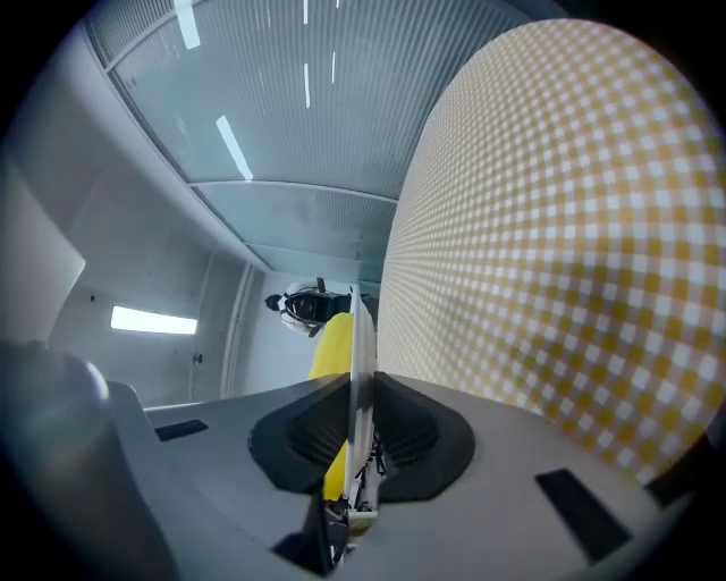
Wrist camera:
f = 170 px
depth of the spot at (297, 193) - 102 centimetres
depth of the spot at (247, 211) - 125 centimetres
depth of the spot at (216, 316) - 229 centimetres
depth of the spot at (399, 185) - 87 centimetres
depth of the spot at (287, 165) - 80 centimetres
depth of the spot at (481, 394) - 15 centimetres
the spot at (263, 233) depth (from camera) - 159 centimetres
